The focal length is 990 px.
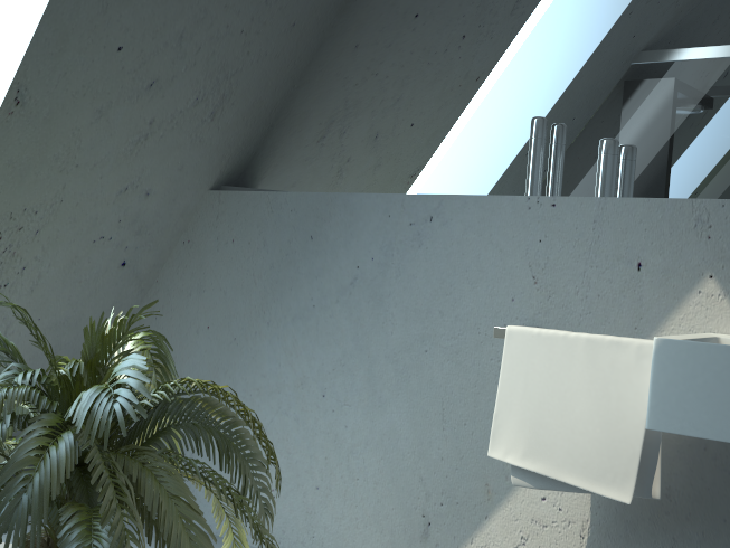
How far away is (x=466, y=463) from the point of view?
291cm

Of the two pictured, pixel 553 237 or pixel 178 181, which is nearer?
pixel 553 237

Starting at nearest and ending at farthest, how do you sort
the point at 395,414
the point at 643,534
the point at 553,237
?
the point at 643,534
the point at 553,237
the point at 395,414

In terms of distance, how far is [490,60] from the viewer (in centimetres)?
303

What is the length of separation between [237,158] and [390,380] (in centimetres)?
102

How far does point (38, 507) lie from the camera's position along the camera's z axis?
1.98 metres

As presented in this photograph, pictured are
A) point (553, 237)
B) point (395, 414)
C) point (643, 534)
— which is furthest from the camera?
point (395, 414)

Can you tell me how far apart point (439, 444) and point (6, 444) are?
1.24 metres

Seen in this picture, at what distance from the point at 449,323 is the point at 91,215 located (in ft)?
4.06

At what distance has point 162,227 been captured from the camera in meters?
3.52

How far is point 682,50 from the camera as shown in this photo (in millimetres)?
2701

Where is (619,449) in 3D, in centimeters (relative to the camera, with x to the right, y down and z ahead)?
(62, 43, 243)

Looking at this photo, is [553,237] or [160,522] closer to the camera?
[160,522]

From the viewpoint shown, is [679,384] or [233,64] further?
[233,64]

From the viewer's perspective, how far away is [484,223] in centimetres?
289

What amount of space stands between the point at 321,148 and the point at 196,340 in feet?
2.72

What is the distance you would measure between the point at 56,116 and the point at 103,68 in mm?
196

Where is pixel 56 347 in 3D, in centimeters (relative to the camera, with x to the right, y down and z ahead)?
(-113, 27, 359)

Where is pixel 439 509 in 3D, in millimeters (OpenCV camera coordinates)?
(224, 705, 2954)

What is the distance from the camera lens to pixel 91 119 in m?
2.96

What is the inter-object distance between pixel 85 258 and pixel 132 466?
1.35 meters

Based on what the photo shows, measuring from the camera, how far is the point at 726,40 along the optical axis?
2637 mm

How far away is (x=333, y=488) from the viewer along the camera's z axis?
319cm
